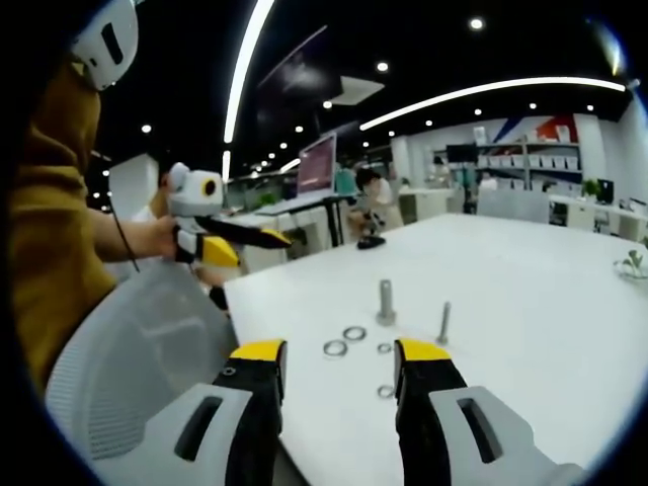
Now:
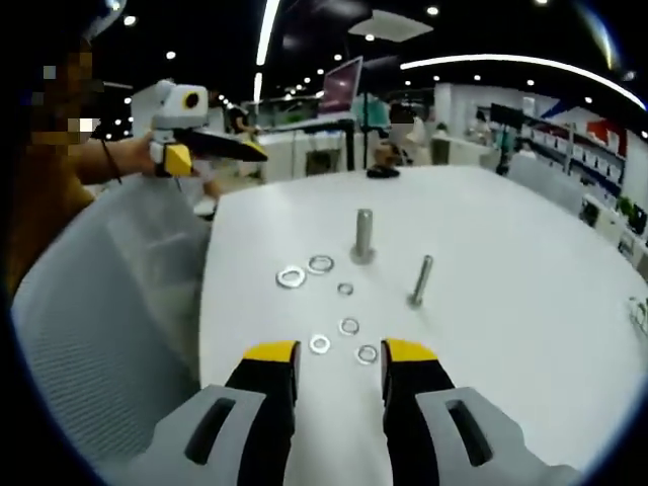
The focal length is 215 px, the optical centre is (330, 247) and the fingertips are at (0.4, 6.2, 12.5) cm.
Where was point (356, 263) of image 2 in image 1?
[384, 325]
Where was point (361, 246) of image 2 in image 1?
[386, 311]
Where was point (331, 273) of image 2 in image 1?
[368, 338]
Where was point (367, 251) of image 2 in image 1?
[390, 314]
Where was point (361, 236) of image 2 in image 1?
[385, 303]
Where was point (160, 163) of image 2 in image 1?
[194, 253]
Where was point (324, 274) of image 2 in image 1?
[362, 340]
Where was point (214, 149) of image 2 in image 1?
[236, 237]
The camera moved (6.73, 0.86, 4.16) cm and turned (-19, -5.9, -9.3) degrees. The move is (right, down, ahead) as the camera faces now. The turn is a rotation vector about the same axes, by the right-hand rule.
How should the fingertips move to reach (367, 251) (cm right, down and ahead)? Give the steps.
Match in image 1: (390, 314)
Lens distortion: too large to triangulate
Depth by eye ≈ 26.3 cm
Right of the camera = (x - centre x) · depth / focal length = (367 - 330) · 26.3 / 215 = 4.5 cm
Down from the camera = (y - centre y) · depth / focal length = (251 - 247) · 26.3 / 215 = 0.5 cm
Offset = (right, down, depth) - fingertips = (4.5, 0.5, 26.3) - (0.4, 6.2, 12.5) = (4.1, -5.7, 13.8) cm
Between the fingers? no
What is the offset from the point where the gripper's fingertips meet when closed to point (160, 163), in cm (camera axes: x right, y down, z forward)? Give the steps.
Match in image 1: (194, 253)
Lens distortion: too large to triangulate
Depth by eye ≈ 16.9 cm
Right of the camera ≈ -18.9 cm
Down from the camera ≈ -9.3 cm
Offset = (right, down, depth) - fingertips = (-18.9, -9.3, 16.9) - (0.4, 6.2, 12.5) = (-19.3, -15.5, 4.4) cm
Between the fingers? no
